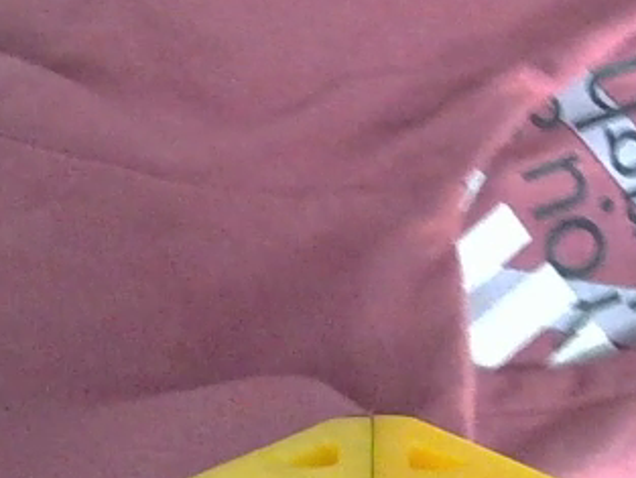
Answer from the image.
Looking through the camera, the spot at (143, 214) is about 6.6 inches away.
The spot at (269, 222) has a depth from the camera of 6.7 inches.
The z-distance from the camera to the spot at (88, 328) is 6.6 inches.
